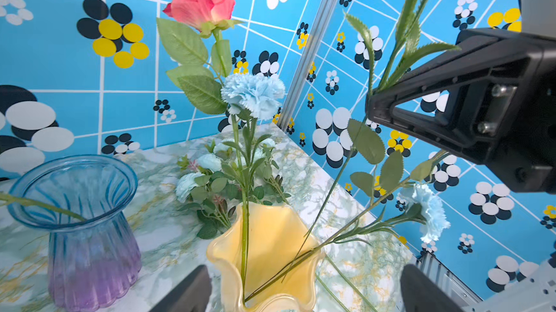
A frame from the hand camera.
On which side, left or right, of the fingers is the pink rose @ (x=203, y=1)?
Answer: With respect to the fingers, the pink rose @ (x=203, y=1) is located on the left.
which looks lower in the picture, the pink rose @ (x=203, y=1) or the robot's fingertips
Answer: In the picture, the robot's fingertips appear lower than the pink rose @ (x=203, y=1).
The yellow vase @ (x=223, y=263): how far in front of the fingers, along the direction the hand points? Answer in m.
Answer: Along where the gripper points, the separation between its tips and the yellow vase @ (x=223, y=263) is 0.106 m.
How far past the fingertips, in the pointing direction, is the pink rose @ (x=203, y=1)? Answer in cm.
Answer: Measured along the approach axis, the fingertips are short of the pink rose @ (x=203, y=1) by 23.9 cm.
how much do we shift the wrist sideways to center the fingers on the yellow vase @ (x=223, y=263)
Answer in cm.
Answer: To line the gripper up with the yellow vase @ (x=223, y=263), it needs to move 9.1 cm left.
